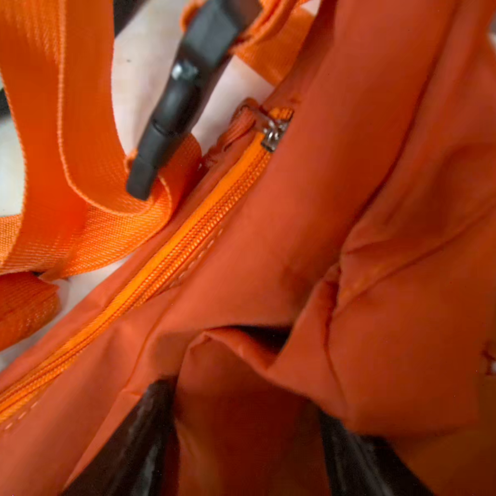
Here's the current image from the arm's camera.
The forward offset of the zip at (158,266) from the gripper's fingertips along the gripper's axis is 3.9 cm.
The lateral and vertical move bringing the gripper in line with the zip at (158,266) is 3.8 cm to the left and 2.5 cm up.
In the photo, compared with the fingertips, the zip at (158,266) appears higher.
